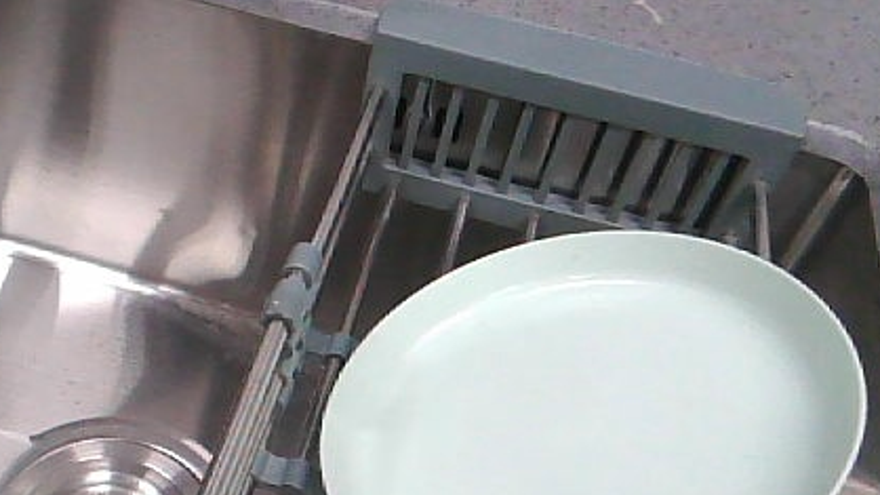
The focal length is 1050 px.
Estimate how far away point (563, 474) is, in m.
0.377
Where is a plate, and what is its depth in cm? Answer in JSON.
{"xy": [592, 428], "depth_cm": 38.8}
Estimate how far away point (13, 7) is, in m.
0.533
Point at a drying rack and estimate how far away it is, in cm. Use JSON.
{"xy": [523, 129], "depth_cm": 49.3}
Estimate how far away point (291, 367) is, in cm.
37.7
